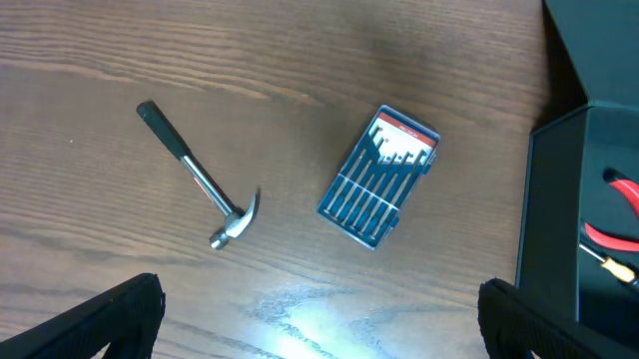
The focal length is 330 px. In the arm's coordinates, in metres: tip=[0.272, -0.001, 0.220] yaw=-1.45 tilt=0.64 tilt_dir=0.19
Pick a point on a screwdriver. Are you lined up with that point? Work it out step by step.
Screwdriver: pixel (622, 272)
Where the gripper would land if it went straight down: (332, 255)
Offset right in the image ≈ 0.262 m
Offset up in the image ≈ -0.012 m
Image right, in the arm's axes = (cos(yaw), sin(yaw)) = (cos(-1.45), sin(-1.45)) = (0.121, -0.993)
Image up, in the arm's axes = (-sin(yaw), cos(yaw)) = (0.993, 0.121)
Move = offset right × image right + offset up × image up = 0.262 × (0.121, -0.993) + (-0.012) × (0.993, 0.121) = (0.020, -0.262) m
Goal = tip + move = (0.272, -0.001) + (0.020, -0.262) = (0.292, -0.263) m
Distance to move = √(0.020² + (-0.262)²) = 0.263 m
Lined up (within 0.02 m)? 0.263 ≥ 0.02, so no
